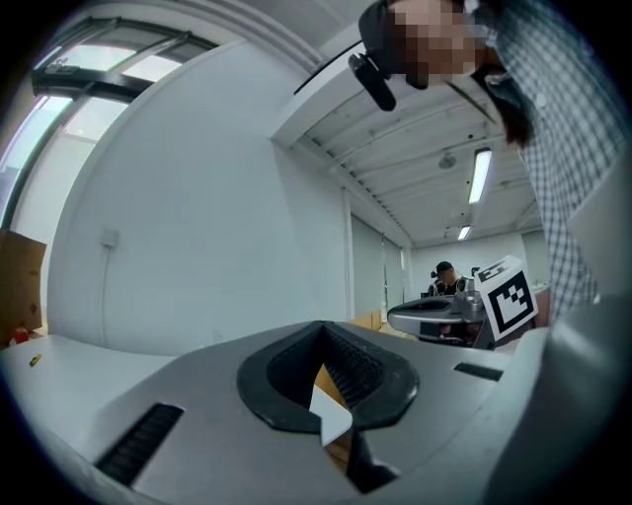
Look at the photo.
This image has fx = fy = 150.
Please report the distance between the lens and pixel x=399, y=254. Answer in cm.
416.2 centimeters
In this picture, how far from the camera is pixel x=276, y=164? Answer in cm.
113.2 centimeters
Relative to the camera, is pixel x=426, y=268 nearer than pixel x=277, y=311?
no
